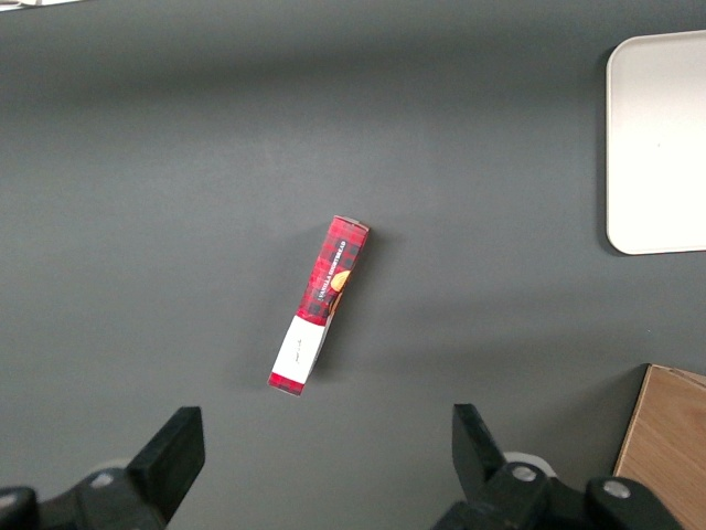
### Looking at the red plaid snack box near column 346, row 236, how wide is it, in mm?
40 mm

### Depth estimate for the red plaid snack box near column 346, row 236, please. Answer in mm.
478 mm

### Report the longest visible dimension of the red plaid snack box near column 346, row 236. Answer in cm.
21.9 cm

